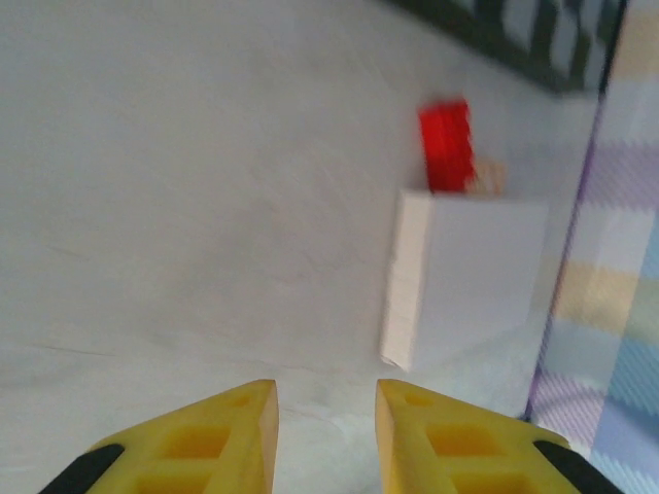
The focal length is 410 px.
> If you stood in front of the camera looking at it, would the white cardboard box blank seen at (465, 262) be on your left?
Yes.
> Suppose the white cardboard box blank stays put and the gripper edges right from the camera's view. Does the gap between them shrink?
Yes.
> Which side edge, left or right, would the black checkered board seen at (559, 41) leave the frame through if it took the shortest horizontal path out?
Right.
